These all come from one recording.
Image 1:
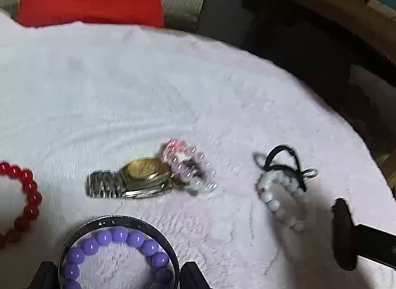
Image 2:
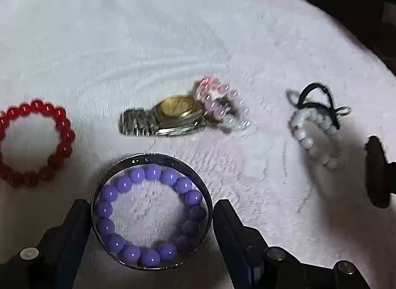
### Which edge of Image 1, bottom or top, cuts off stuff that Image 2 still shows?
Bottom.

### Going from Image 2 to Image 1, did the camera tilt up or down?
Up.

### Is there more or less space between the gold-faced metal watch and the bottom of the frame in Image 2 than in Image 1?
More.

